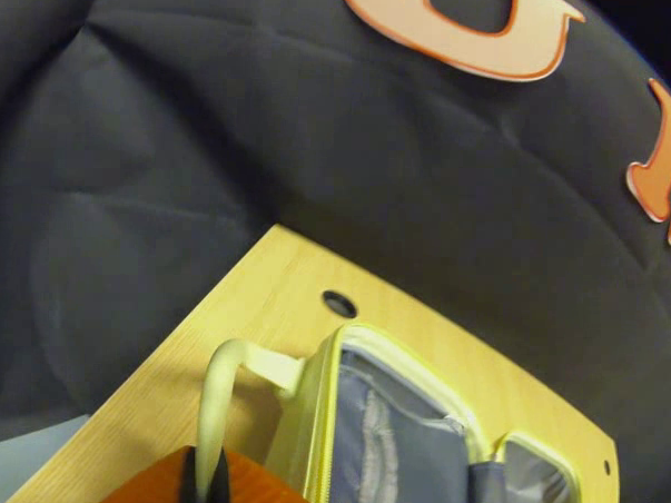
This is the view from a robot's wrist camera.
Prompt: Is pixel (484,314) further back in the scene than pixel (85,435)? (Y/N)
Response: Y.

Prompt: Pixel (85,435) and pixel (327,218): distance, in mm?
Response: 465 millimeters.

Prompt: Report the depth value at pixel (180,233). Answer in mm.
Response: 541 millimeters.

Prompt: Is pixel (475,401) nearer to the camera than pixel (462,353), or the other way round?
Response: Pixel (475,401).

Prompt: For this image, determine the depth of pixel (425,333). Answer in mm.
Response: 542 millimeters.

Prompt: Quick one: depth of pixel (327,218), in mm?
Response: 557 millimeters.

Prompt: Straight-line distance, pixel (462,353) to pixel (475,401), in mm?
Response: 101 millimeters.

